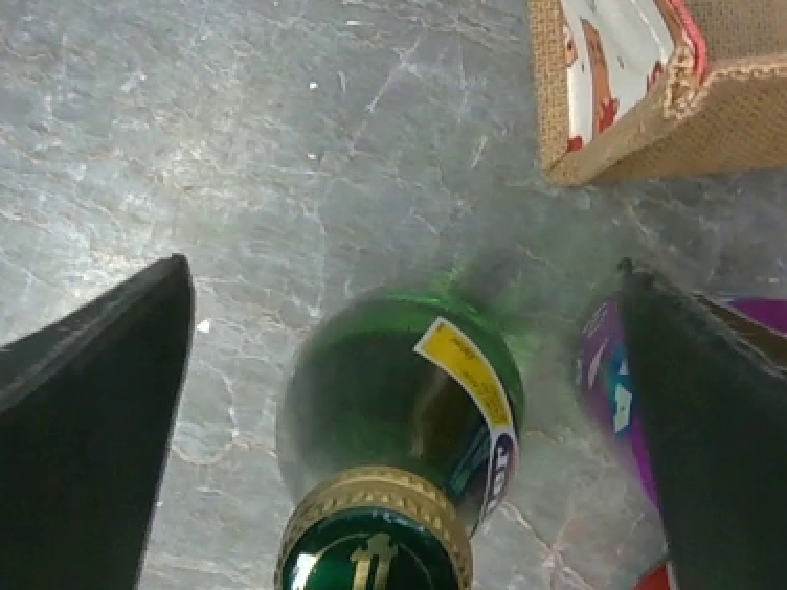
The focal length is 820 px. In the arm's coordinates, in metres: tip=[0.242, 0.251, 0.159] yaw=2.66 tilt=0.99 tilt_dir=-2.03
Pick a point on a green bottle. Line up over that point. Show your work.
Green bottle: pixel (398, 425)
Spot straight below the gripper: (421, 278)
Offset right in the picture ≈ -0.003 m
Offset up in the picture ≈ -0.029 m
Picture right, in the arm's axes = (cos(yaw), sin(yaw)) = (cos(2.66), sin(2.66)) = (-0.886, 0.463)
Picture up, in the arm's axes = (-sin(yaw), cos(yaw)) = (-0.463, -0.886)
Move = offset right · picture right + offset up · picture up = -0.003 · (-0.886, 0.463) + (-0.029) · (-0.463, -0.886) = (0.016, 0.024) m
New position = tip + move = (0.242, 0.251) + (0.016, 0.024) = (0.258, 0.275) m
Length of the move = √(0.016² + 0.024²) = 0.029 m
Lined up already (within 0.02 m)? 0.029 ≥ 0.02, so no
